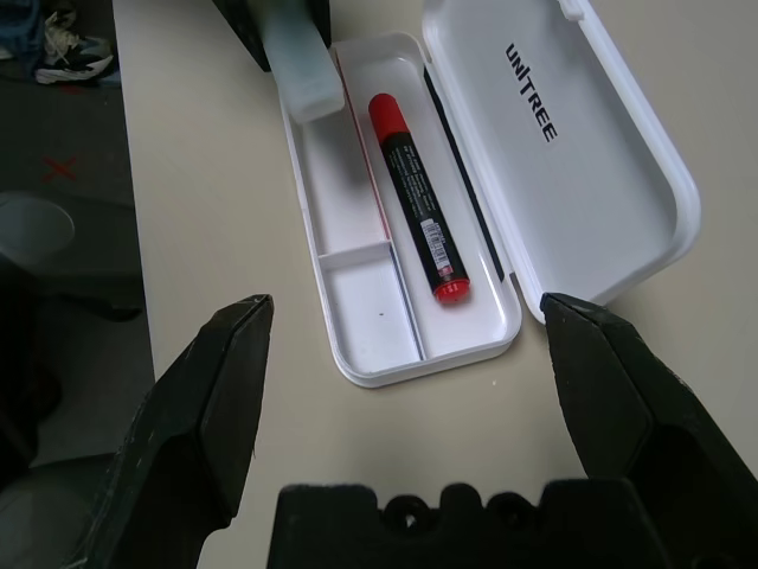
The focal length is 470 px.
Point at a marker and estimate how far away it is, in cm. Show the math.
Position in the image: (435, 245)
Edge pixels: (401, 205), (433, 192)
Span in the image = sqrt((433 - 401)^2 + (205 - 192)^2) = 35 px
True span: about 1.7 cm
Depth = focal length * true span / span in the image = 470 * 1.7 / 35 = 22.8 cm
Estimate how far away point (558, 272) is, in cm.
19.5
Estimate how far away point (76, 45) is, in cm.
123.9
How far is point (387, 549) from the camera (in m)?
0.054
